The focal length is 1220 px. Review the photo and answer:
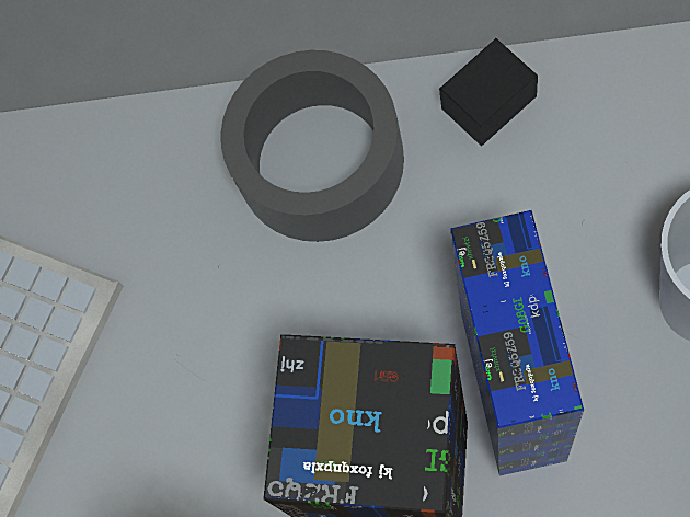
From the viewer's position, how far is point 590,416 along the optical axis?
2.240 ft

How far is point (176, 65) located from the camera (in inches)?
71.85

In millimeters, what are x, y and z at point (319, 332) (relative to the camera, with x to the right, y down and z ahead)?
(-15, 43, 717)

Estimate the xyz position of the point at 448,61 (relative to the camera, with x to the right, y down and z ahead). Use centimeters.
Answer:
(6.4, -12.2, 76.0)

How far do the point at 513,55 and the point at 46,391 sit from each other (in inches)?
13.28

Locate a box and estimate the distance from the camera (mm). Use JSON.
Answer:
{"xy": [369, 439], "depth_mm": 502}

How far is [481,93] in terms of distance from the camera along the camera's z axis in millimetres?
717

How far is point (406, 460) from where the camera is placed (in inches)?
19.58

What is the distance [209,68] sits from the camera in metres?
1.817

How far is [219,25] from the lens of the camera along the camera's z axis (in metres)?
1.836

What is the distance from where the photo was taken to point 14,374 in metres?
0.715

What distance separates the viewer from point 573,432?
58.2 cm
